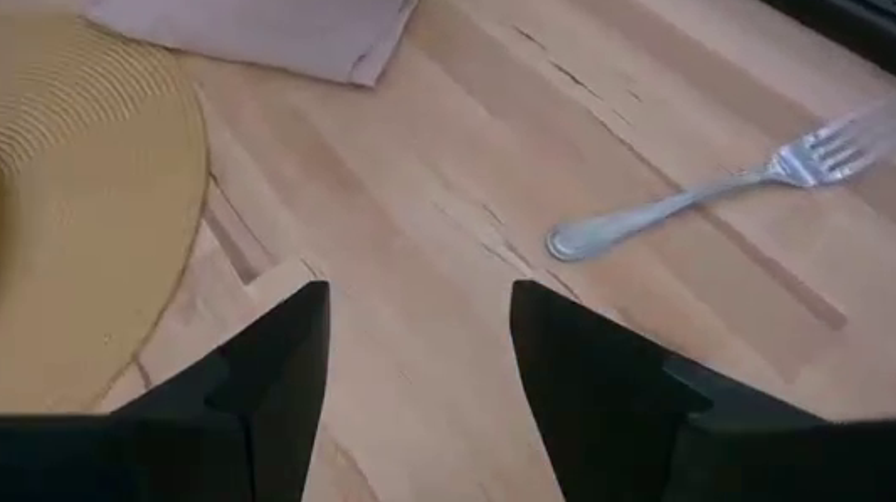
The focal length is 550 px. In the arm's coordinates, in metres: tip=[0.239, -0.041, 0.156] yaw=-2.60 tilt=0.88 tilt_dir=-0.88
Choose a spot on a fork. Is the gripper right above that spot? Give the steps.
Fork: pixel (701, 195)
Going straight down, the gripper lands at: (455, 420)
Gap right in the picture ≈ 0.136 m
Gap up in the picture ≈ 0.108 m
Picture right, in the arm's axes = (cos(yaw), sin(yaw)) = (cos(-2.60), sin(-2.60)) = (-0.857, -0.516)
Picture up, in the arm's axes = (-sin(yaw), cos(yaw)) = (0.516, -0.857)
Move = gap right * picture right + gap up * picture up = 0.136 * (-0.857, -0.516) + 0.108 * (0.516, -0.857) = (-0.061, -0.163) m
Target = tip + move = (0.239, -0.041) + (-0.061, -0.163) = (0.178, -0.204) m
Length of the move = sqrt((-0.061)^2 + (-0.163)^2) = 0.174 m
Lined up (within 0.02 m)? 0.174 >= 0.02, so no
